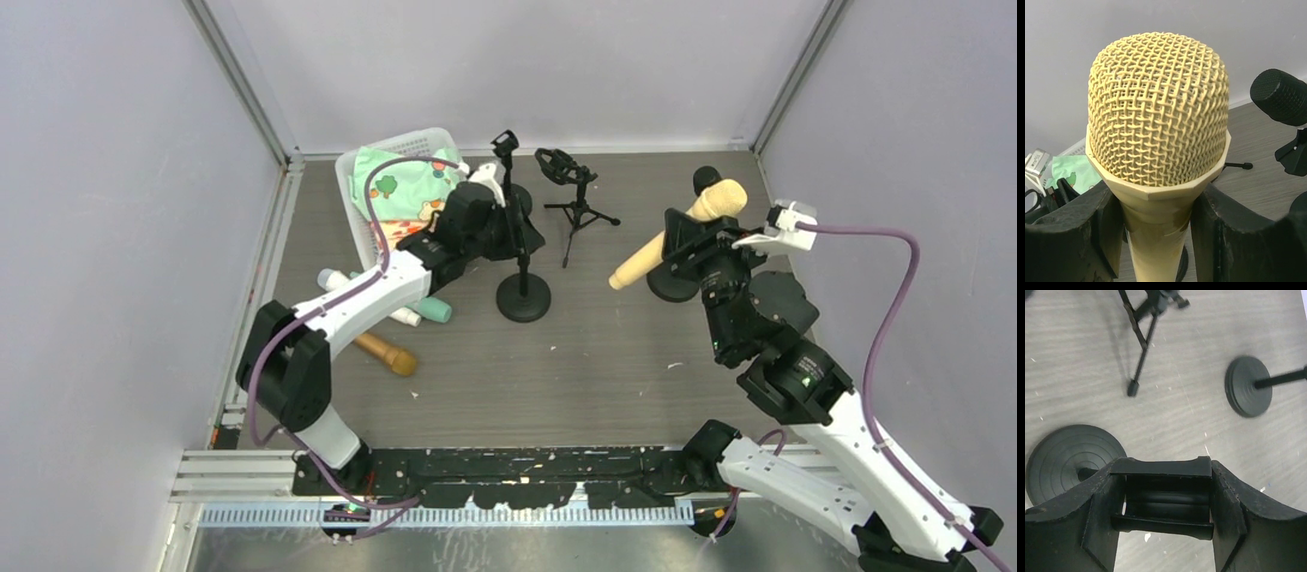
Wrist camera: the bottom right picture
how far is the small tripod stand at x=1142, y=337 away from the gripper tips Answer: 21.4 cm
